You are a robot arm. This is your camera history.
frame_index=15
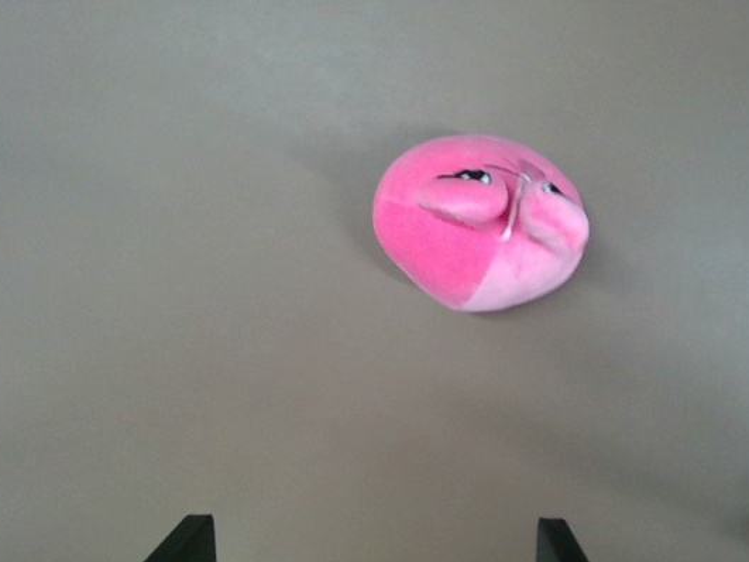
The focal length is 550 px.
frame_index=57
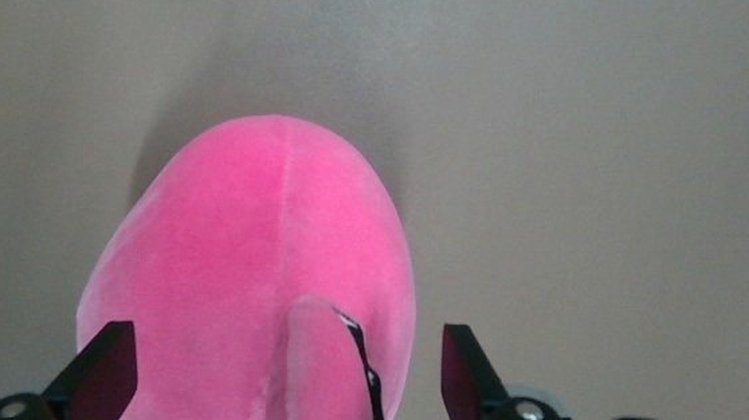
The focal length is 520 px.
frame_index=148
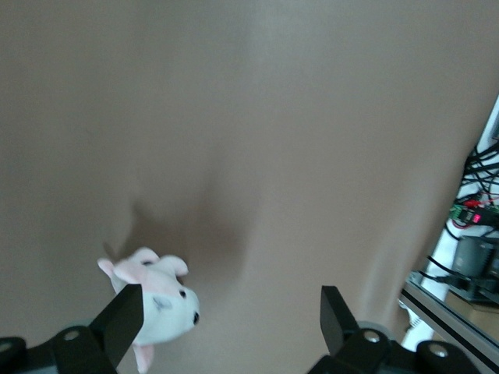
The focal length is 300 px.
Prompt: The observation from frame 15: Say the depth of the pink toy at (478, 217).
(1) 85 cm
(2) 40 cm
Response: 2

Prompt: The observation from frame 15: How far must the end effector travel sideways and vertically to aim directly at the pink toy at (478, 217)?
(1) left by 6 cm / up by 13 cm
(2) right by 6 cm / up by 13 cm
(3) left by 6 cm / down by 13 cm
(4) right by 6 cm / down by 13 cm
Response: 2

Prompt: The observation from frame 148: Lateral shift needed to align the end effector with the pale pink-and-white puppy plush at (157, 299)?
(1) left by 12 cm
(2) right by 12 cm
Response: 1

